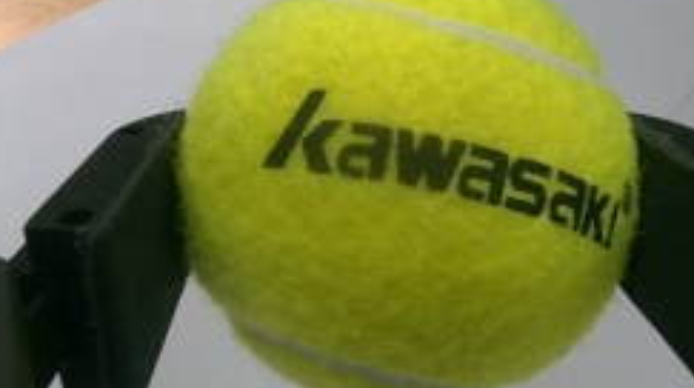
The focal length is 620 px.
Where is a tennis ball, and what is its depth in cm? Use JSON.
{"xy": [406, 152], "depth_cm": 6.1}
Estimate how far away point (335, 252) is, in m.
0.063
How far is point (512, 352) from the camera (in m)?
0.069
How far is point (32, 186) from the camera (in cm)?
27.8
